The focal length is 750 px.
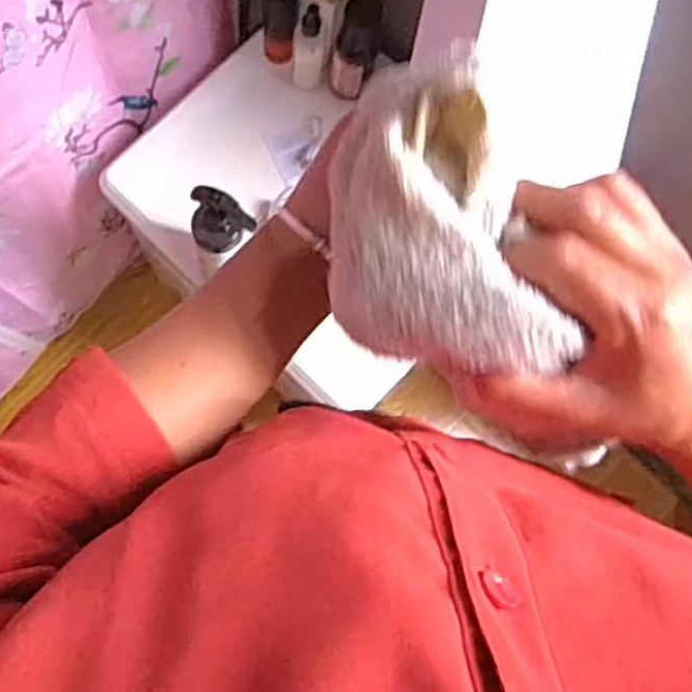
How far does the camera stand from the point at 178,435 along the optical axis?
0.338 meters

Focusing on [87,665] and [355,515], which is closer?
[87,665]

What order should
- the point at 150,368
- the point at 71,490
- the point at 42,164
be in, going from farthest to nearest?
the point at 42,164 → the point at 150,368 → the point at 71,490

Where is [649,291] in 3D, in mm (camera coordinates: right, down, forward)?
(109, -20, 291)

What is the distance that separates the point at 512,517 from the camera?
26.9cm

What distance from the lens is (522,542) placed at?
0.257 meters

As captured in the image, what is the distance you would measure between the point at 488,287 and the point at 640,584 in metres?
0.111

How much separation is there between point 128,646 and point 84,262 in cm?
101.8

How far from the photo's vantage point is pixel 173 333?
1.139ft

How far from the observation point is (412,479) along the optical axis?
272 mm

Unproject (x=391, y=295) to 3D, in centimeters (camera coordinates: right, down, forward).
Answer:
(1.6, -1.9, 29.5)

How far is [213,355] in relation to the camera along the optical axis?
349mm

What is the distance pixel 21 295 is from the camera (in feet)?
3.443

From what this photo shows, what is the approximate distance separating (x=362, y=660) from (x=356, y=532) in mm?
50

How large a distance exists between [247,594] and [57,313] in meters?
1.072

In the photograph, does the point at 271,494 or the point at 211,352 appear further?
the point at 211,352

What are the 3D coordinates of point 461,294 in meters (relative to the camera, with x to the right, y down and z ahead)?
(0.041, -0.019, 0.287)

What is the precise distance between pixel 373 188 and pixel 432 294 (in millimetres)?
46

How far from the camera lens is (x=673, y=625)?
0.242 meters

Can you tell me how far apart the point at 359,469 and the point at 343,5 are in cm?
72.5

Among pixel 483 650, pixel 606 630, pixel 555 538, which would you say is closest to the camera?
pixel 483 650

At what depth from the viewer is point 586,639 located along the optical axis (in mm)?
228
